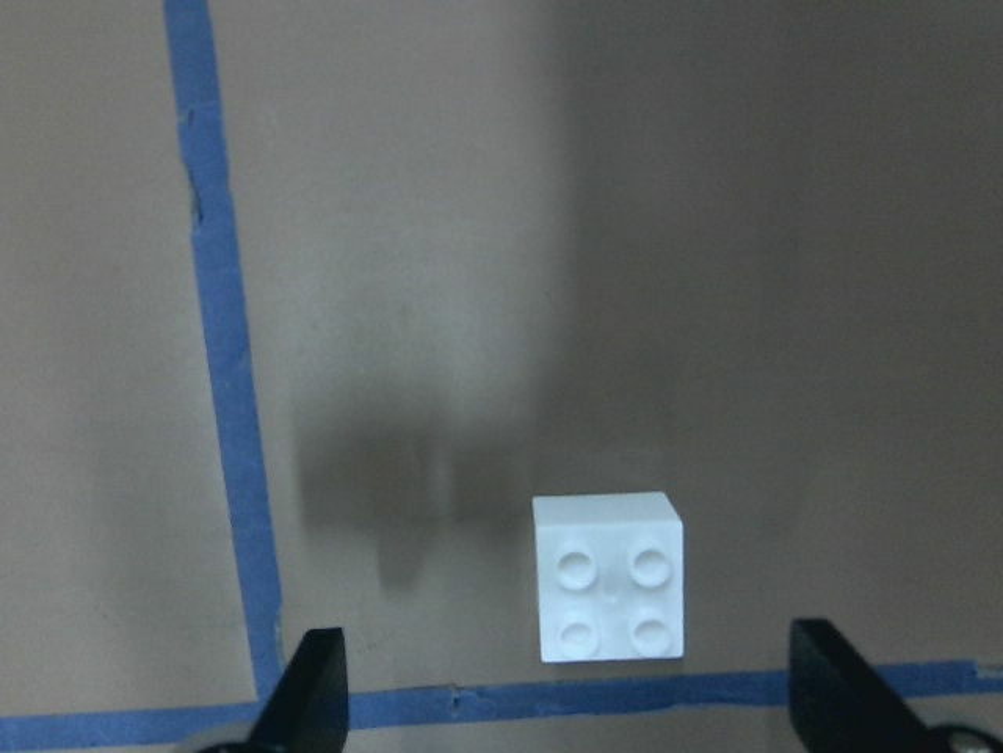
Can I get the width of the white block?
3.1 cm

Quick one: depth of the white block?
15.9 cm

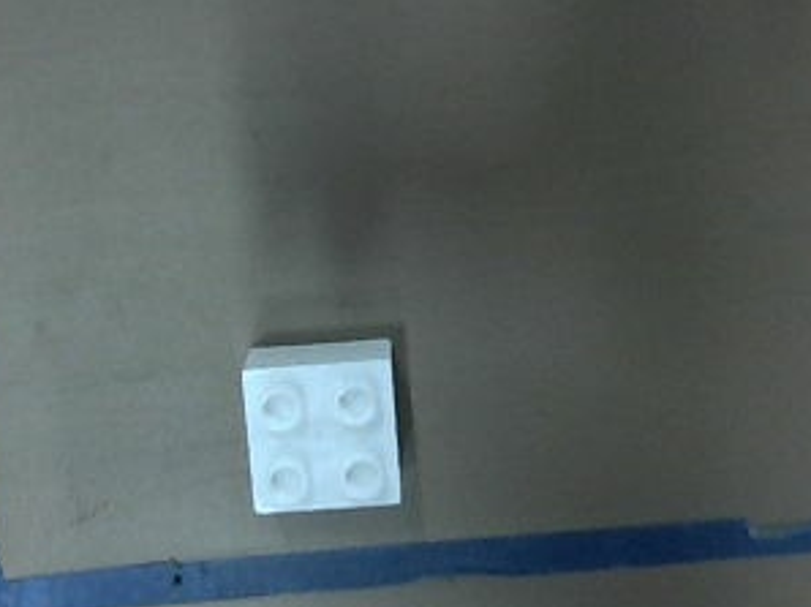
Quick one: depth of the white block?
26.7 cm

